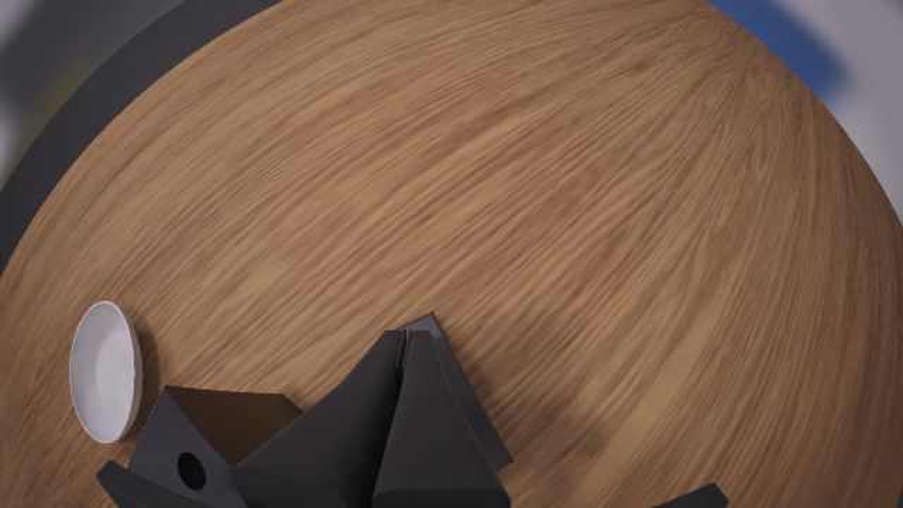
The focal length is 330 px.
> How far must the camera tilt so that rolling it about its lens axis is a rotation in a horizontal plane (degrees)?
23°
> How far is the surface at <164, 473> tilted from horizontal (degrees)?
0°
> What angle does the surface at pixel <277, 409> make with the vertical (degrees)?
0°
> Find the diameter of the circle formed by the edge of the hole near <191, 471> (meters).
0.010 m
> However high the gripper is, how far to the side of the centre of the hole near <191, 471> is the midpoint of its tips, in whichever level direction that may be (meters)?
0.066 m
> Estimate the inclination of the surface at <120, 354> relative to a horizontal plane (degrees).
0°
